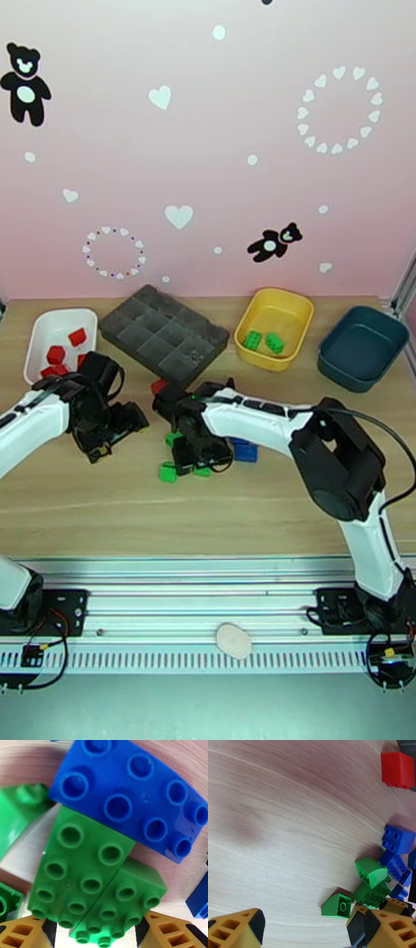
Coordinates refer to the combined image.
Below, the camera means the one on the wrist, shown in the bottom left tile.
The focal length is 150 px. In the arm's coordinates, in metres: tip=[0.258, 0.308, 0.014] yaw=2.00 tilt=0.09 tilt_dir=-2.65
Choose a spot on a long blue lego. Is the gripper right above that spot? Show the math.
Long blue lego: pixel (131, 801)
Where the gripper would land: (97, 918)
Error right in the picture ≈ 0.011 m
Error up in the picture ≈ 0.075 m
Picture right, in the arm's axes = (cos(yaw), sin(yaw)) = (cos(2.00), sin(2.00)) = (-0.416, 0.909)
Picture up, in the arm's axes = (-sin(yaw), cos(yaw)) = (-0.909, -0.416)
Move = error right * picture right + error up * picture up = 0.011 * (-0.416, 0.909) + 0.075 * (-0.909, -0.416) = (-0.073, -0.021) m
New position = tip + move = (0.258, 0.308) + (-0.073, -0.021) = (0.185, 0.287) m
Distance to move = sqrt((-0.073)^2 + (-0.021)^2) = 0.076 m
Lined up (within 0.02 m)? 0.076 >= 0.02, so no
